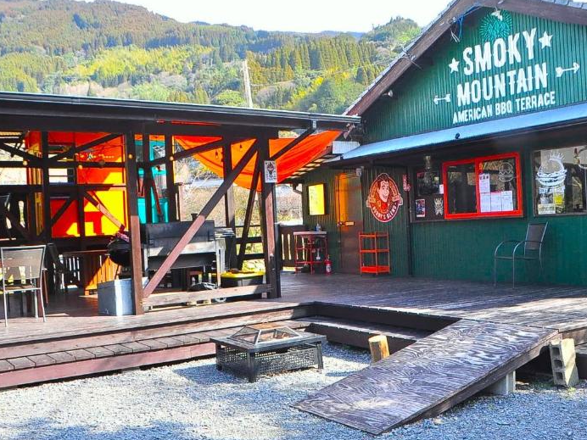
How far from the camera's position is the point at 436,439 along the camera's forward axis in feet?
13.2

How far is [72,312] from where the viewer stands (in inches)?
309

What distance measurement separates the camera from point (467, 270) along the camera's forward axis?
30.9 feet

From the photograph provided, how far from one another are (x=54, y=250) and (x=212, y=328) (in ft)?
11.8

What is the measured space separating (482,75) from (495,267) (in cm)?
270

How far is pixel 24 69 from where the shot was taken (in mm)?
62023

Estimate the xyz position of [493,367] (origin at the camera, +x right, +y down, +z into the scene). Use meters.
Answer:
(1.38, 1.02, 4.71)

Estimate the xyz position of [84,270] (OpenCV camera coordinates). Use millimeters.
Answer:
(-3140, 751, 10736)

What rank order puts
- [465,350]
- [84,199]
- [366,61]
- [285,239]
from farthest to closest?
1. [366,61]
2. [285,239]
3. [84,199]
4. [465,350]

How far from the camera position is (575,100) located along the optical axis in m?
8.08

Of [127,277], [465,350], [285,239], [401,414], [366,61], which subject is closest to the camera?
[401,414]

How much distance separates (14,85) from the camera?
57416 mm

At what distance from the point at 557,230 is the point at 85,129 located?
5502mm

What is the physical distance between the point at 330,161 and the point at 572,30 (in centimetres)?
423

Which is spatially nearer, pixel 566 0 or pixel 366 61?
pixel 566 0

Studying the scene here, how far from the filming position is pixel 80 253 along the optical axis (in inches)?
404

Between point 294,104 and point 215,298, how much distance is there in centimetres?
3537

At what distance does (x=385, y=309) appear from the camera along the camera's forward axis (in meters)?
6.81

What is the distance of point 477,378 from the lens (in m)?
4.60

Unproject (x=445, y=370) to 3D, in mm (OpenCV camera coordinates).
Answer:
(1080, 1071, 4859)

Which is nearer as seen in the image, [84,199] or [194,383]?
[194,383]

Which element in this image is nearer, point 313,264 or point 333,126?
point 333,126

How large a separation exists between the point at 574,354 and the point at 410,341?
154 cm
